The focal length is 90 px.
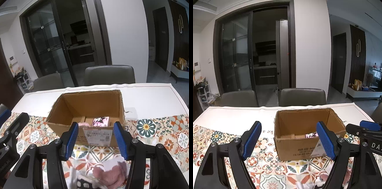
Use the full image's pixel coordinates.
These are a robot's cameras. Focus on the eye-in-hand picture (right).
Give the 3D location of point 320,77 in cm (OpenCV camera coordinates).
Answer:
(54.6, -28.6, 140.3)

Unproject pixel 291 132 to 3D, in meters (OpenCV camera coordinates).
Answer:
(0.020, 0.177, 0.394)

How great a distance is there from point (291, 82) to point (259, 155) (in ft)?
4.144

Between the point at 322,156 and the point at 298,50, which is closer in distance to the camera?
the point at 322,156

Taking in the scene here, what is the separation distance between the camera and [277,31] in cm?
131.7

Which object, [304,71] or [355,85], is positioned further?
[355,85]

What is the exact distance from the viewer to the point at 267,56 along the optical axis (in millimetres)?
3308

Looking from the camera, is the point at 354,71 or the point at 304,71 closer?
the point at 304,71

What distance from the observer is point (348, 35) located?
174.5 centimetres

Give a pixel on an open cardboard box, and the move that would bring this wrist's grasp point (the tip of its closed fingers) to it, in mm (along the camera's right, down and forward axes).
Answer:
[304,148], offset (52, 126, 109)

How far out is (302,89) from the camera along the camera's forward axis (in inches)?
27.92

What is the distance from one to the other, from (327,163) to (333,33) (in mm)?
3896

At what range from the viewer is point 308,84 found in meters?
1.452

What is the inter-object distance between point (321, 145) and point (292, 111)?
17.4cm

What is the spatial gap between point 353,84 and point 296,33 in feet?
6.749

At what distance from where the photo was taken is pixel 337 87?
2916 mm

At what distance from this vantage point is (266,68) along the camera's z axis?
3.215m

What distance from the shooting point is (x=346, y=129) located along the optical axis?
0.136 m
